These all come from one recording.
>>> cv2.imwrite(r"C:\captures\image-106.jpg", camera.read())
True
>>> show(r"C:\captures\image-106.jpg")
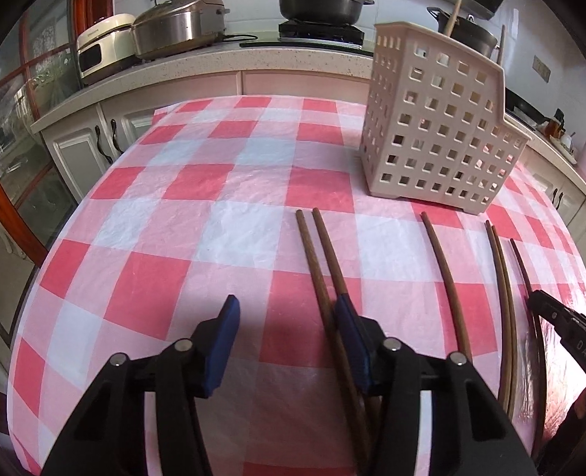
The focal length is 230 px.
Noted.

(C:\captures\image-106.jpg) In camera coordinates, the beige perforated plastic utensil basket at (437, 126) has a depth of 5.3 in.
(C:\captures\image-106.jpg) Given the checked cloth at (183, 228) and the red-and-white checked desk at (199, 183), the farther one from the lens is the red-and-white checked desk.
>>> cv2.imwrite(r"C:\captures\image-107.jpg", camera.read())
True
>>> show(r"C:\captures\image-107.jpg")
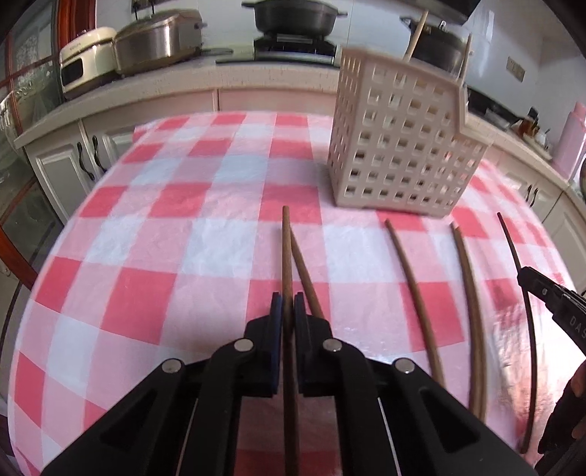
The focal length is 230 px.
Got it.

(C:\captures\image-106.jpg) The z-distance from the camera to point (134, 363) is 2.4 in.
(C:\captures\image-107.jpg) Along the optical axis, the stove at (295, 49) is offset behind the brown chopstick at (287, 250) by 11.3 in.
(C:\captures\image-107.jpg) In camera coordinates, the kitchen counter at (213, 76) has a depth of 12.9 in.
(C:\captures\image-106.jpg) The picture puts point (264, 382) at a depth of 4.1 in.
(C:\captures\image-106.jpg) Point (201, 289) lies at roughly 5.3 in from the camera.
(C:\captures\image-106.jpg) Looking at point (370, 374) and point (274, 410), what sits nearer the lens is point (370, 374).
